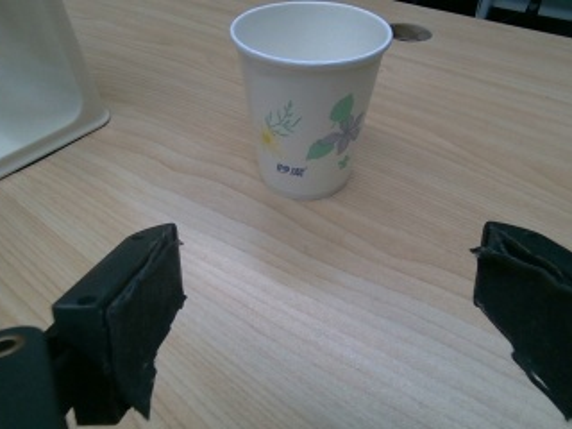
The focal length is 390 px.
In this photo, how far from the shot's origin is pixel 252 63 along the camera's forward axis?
158 mm

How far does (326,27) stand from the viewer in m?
0.20

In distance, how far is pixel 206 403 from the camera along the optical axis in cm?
13.8

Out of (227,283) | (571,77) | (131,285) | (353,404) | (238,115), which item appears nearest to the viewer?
(131,285)

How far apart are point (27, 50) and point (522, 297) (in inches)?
11.43

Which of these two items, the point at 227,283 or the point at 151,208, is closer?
the point at 227,283

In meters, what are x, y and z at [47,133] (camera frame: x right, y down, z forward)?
(-0.142, -0.049, 0.234)

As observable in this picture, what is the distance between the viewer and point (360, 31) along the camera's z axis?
0.19 m

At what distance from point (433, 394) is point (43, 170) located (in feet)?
0.76

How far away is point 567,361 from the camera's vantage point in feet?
0.22

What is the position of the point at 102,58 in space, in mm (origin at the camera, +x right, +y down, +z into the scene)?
(-157, -135, 336)

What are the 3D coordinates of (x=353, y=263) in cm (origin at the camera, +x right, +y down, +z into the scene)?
(3.1, 2.3, 18.1)

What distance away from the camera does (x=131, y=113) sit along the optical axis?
0.895 feet

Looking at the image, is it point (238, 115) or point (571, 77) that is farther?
point (571, 77)

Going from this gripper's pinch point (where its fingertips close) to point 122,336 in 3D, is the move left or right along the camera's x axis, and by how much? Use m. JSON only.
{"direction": "left", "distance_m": 0.039}

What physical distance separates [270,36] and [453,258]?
0.467ft

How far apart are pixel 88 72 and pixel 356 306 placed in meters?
0.21

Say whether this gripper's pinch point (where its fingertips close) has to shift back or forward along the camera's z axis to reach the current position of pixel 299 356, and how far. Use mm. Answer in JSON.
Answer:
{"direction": "forward", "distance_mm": 38}

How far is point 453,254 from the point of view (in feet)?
0.61

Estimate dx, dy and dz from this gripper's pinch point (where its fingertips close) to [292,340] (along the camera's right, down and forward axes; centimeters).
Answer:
(-0.9, 4.4, 4.2)

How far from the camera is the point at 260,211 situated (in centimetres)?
20.4

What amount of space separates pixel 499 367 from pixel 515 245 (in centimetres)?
9.1

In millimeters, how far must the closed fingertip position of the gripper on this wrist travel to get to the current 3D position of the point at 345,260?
74

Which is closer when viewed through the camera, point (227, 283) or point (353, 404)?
point (353, 404)

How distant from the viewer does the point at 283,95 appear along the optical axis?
16.3cm

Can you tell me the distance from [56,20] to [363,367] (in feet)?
0.77

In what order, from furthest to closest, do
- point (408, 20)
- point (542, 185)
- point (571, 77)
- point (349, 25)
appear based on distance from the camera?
point (408, 20) → point (571, 77) → point (542, 185) → point (349, 25)
